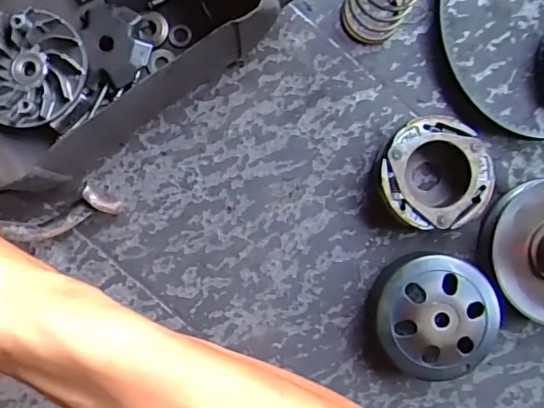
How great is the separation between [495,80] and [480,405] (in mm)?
316

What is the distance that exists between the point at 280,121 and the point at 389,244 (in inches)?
6.22

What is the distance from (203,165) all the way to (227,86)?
0.079 m

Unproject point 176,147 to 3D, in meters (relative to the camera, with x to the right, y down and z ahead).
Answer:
(-0.091, -0.054, 0.506)

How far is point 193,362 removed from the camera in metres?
0.212

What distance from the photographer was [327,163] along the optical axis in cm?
51.1

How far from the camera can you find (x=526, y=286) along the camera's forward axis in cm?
49.7

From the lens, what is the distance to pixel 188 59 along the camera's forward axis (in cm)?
41.4

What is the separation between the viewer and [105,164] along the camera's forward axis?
0.501 meters

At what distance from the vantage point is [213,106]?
1.667 ft

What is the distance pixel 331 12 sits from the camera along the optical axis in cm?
51.4

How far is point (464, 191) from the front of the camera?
1.598ft

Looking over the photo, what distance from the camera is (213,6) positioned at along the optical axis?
49.9cm

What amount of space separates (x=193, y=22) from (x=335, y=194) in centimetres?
21.1

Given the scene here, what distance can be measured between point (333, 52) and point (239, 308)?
26.3 cm

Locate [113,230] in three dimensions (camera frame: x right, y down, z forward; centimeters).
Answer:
(-15.1, 2.5, 50.3)

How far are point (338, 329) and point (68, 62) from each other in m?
0.350

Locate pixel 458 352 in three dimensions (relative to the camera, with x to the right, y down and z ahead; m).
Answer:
(0.167, 0.134, 0.473)
